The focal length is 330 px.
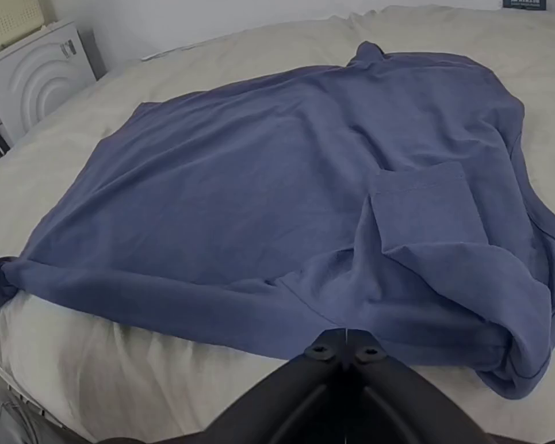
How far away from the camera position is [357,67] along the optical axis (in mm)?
431

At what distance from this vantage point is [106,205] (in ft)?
1.233

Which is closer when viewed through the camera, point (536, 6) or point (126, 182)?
point (126, 182)

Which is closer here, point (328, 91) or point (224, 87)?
point (328, 91)

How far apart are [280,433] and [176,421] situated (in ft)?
0.542

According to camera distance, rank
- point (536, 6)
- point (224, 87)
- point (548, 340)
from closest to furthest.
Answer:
1. point (548, 340)
2. point (224, 87)
3. point (536, 6)

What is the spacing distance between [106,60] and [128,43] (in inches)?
7.71

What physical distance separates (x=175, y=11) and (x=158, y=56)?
0.239 meters

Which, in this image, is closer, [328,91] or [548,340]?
[548,340]

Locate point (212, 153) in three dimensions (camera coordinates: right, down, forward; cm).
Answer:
(-8.1, -8.1, 38.9)

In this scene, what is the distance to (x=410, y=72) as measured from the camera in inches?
15.27

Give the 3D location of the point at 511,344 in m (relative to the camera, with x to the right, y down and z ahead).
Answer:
(0.114, 0.067, 0.130)

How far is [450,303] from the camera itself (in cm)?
15.9

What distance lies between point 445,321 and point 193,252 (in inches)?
8.20

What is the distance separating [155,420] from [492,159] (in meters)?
0.335

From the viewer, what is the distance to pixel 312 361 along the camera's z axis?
3.55 inches

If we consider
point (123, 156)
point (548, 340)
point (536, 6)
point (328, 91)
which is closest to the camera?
point (548, 340)

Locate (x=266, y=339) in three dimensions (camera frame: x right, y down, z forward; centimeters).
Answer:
(-0.9, 7.6, 20.5)

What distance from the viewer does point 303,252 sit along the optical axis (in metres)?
0.250

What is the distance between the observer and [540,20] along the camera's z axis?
1.833 ft

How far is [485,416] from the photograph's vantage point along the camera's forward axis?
0.445 ft

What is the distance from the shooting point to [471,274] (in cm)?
15.0

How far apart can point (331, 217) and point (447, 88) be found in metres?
0.237
